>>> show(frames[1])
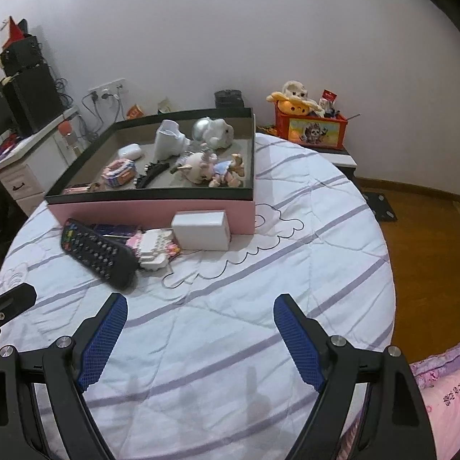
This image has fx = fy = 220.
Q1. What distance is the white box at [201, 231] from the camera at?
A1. 0.204 meters.

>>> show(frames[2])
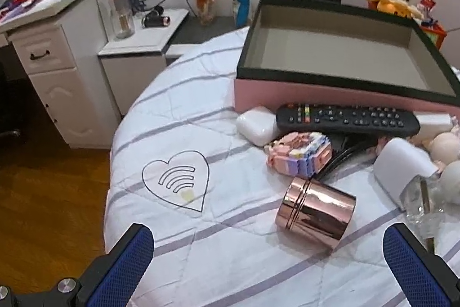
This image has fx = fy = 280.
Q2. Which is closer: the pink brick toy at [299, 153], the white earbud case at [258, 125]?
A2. The pink brick toy.

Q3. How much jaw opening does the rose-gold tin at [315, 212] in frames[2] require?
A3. 0.051 meters.

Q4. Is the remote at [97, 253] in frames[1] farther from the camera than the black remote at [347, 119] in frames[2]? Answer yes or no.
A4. No.

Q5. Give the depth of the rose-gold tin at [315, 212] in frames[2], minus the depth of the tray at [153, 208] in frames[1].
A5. -0.033 meters.

